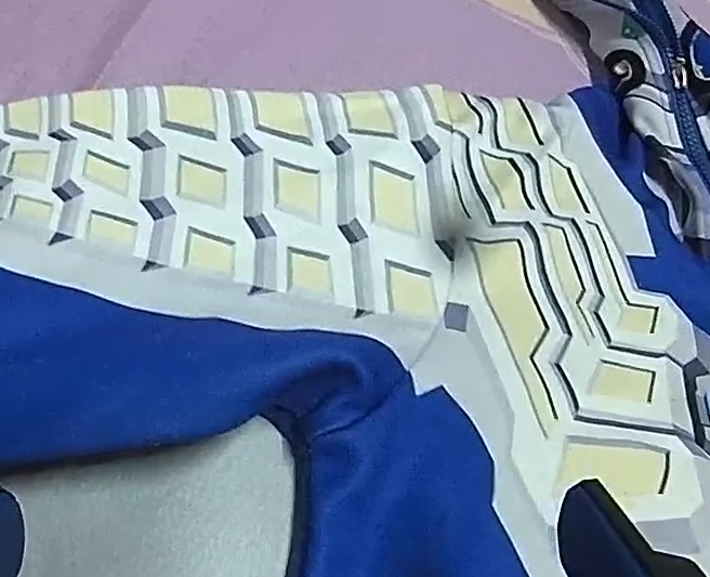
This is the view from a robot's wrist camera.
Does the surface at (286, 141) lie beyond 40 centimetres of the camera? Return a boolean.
false
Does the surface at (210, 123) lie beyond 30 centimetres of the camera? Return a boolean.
false
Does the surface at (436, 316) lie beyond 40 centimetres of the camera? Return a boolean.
false
